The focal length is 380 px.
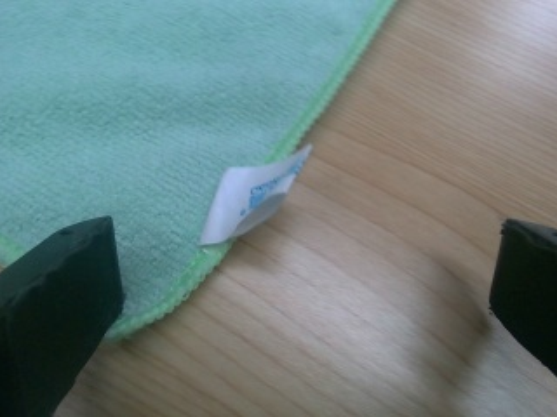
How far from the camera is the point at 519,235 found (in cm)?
7.6

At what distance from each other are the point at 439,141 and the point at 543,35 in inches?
2.84

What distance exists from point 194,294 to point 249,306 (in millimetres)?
15

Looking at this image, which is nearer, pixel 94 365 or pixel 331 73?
pixel 94 365

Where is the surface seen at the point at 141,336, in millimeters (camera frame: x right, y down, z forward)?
(-34, 32, 93)

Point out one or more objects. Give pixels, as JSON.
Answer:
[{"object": "small white label", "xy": [251, 202]}]

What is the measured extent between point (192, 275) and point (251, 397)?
0.108ft

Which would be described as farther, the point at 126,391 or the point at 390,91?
the point at 390,91

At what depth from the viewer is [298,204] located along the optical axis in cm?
11.0

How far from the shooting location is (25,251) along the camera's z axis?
0.089m

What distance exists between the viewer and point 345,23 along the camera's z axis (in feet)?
0.459

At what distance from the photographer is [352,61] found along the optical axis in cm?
13.4

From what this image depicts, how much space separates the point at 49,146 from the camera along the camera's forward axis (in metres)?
0.101

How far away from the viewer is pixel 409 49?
13.9cm

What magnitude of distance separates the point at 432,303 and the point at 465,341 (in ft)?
0.039

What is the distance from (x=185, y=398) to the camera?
0.087 m

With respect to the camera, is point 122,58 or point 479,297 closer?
point 479,297

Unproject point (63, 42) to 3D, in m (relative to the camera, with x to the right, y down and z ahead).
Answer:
(-0.073, -0.057, 0.127)
